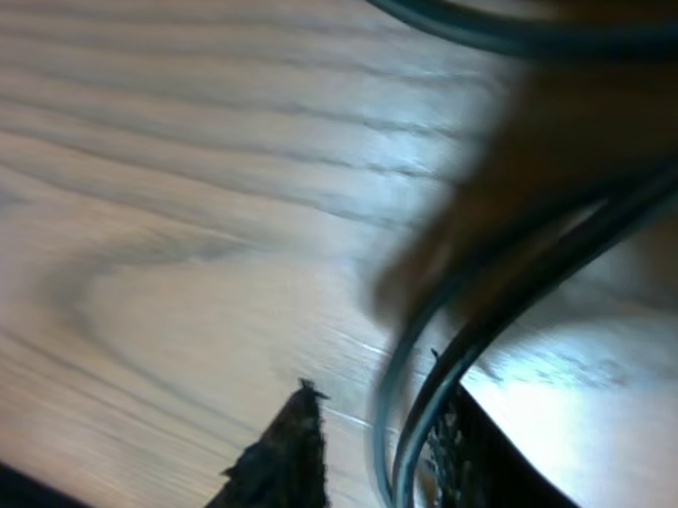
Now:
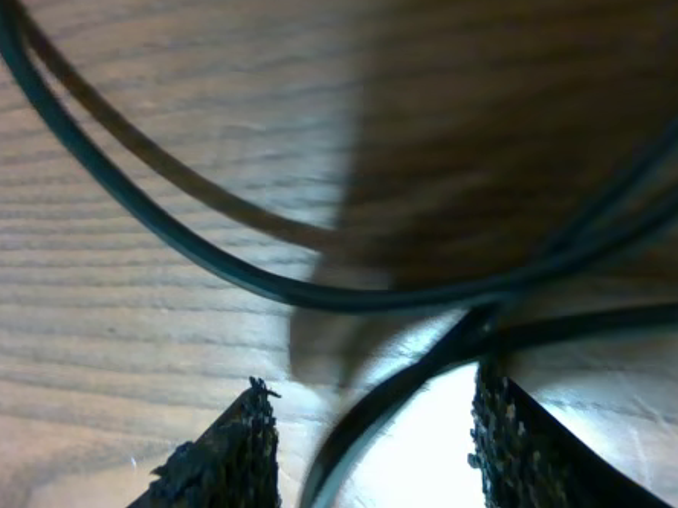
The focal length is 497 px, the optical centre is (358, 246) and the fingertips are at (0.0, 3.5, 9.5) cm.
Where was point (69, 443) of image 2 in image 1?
[128, 229]
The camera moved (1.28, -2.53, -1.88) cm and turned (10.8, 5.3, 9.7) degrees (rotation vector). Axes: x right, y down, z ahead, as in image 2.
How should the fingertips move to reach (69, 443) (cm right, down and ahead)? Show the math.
Match in image 1: (128, 229)
Lens distortion: small
With the camera's turn undone = (128, 229) rotated by (-10.8, -5.3, -9.7) degrees = (73, 371)
Disparity in y = 371 - 443 = -72 px
Pixels from centre = 371 - 246 = 125 px
Depth = (focal length * move down - pixels from centre * move ahead) / disparity = (497 * (-2.53) - 125 * (-1.88)) / (-72) = (-1257.41 - (-235)) / (-72) = -1022.41 / (-72) = 14.2 cm
Right of the camera: about -8.4 cm
Down from the camera: about 5.7 cm
From the fingertips = (right, down, depth) - fingertips = (-8.4, 5.7, 14.2) - (0.0, 3.5, 9.5) = (-8.4, 2.2, 4.7) cm
Between the fingers? no
